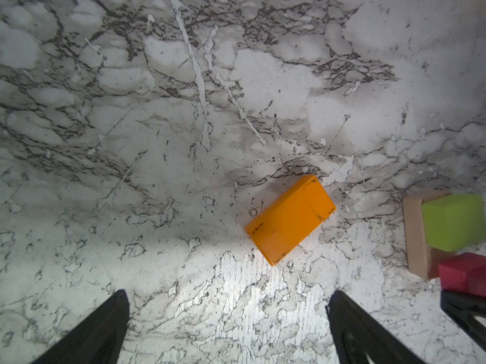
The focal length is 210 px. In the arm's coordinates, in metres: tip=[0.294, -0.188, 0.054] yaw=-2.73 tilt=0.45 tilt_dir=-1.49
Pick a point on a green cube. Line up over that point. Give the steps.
Green cube: pixel (453, 216)
Spot straight below the gripper: (215, 259)
Gap right in the image ≈ 0.154 m
Gap up in the image ≈ 0.030 m
Image right, in the arm's axes = (cos(yaw), sin(yaw)) = (cos(-2.73), sin(-2.73)) = (-0.916, -0.400)
Image up, in the arm's axes = (-sin(yaw), cos(yaw)) = (0.400, -0.916)
Move = gap right * image right + gap up * image up = 0.154 * (-0.916, -0.400) + 0.030 * (0.400, -0.916) = (-0.129, -0.089) m
New position = tip + move = (0.294, -0.188) + (-0.129, -0.089) = (0.165, -0.277) m
Distance to move = sqrt((-0.129)^2 + (-0.089)^2) = 0.157 m
Lined up already (within 0.02 m)? 0.157 >= 0.02, so no
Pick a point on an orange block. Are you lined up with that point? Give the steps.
Orange block: pixel (300, 209)
Spot straight below the gripper: (215, 259)
Gap right in the image ≈ 0.055 m
Gap up in the image ≈ 0.034 m
Image right, in the arm's axes = (cos(yaw), sin(yaw)) = (cos(-2.73), sin(-2.73)) = (-0.916, -0.400)
Image up, in the arm's axes = (-sin(yaw), cos(yaw)) = (0.400, -0.916)
Move = gap right * image right + gap up * image up = 0.055 * (-0.916, -0.400) + 0.034 * (0.400, -0.916) = (-0.037, -0.053) m
New position = tip + move = (0.294, -0.188) + (-0.037, -0.053) = (0.257, -0.241) m
Distance to move = sqrt((-0.037)^2 + (-0.053)^2) = 0.065 m
Lined up (within 0.02 m)? 0.065 >= 0.02, so no
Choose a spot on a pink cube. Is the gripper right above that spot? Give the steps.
Pink cube: pixel (468, 273)
Spot straight below the gripper: (215, 259)
Gap right in the image ≈ 0.157 m
Gap up in the image ≈ -0.004 m
Image right, in the arm's axes = (cos(yaw), sin(yaw)) = (cos(-2.73), sin(-2.73)) = (-0.916, -0.400)
Image up, in the arm's axes = (-sin(yaw), cos(yaw)) = (0.400, -0.916)
Move = gap right * image right + gap up * image up = 0.157 * (-0.916, -0.400) + (-0.004) * (0.400, -0.916) = (-0.145, -0.059) m
New position = tip + move = (0.294, -0.188) + (-0.145, -0.059) = (0.149, -0.247) m
Distance to move = sqrt((-0.145)^2 + (-0.059)^2) = 0.157 m
Lined up (within 0.02 m)? 0.157 >= 0.02, so no
